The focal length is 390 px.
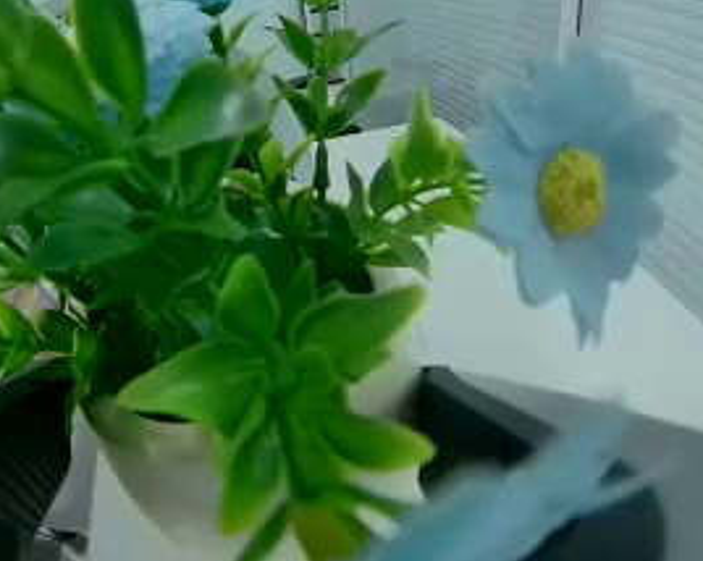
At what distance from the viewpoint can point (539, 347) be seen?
1.285 feet

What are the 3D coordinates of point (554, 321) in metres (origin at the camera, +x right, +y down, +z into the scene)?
(0.207, 0.047, 0.414)

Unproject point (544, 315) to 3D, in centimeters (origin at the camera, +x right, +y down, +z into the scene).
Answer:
(19.8, 4.1, 42.0)

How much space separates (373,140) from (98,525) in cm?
70.6

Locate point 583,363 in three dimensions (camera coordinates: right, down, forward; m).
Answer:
(0.218, 0.083, 0.377)

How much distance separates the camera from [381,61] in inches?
47.59

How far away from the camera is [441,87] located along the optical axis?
92.8cm

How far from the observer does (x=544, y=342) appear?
396mm

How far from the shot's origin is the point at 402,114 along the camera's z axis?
1.193 metres

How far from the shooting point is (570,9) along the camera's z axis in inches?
19.02

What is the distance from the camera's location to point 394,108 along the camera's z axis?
1235mm

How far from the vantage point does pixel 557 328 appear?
1.336ft

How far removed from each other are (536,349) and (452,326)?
8.3 cm

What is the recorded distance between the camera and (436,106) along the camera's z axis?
981 mm
